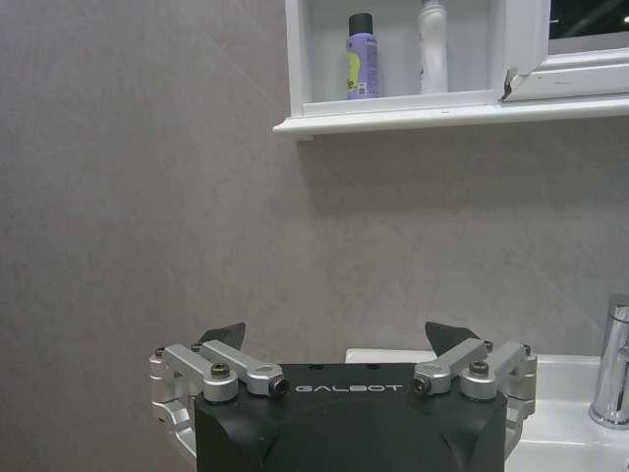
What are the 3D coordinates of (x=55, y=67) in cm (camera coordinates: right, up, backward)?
(-48.1, 32.1, -71.2)

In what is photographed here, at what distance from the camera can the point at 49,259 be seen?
0.793 m

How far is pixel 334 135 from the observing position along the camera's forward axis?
2.089ft

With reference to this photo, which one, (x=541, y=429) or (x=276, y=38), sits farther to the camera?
(x=276, y=38)

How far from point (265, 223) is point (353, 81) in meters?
0.279

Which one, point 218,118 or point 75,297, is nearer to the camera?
point 218,118

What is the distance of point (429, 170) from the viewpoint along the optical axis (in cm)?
62.0

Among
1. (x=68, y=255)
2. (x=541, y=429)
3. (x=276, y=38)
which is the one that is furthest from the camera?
(x=68, y=255)

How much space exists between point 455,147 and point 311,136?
0.752ft

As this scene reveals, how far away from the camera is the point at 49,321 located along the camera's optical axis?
82.4cm

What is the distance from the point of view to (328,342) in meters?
0.707

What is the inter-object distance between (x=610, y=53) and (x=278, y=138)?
46.1 cm

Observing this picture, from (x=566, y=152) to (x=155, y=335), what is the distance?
796 millimetres

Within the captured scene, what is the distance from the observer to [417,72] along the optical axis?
594 mm

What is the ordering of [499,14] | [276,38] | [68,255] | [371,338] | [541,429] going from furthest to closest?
[68,255] > [371,338] > [276,38] > [541,429] > [499,14]

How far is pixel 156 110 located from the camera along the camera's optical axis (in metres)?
0.691

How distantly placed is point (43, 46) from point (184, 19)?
28.4cm

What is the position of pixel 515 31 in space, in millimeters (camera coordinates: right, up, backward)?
(240, 251, -463)

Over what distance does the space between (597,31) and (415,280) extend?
42.0cm

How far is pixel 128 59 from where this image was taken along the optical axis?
0.684 metres

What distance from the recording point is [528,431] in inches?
22.20

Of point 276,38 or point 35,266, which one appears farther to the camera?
point 35,266

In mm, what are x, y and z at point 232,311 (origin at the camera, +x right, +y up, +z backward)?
(-158, -133, -734)
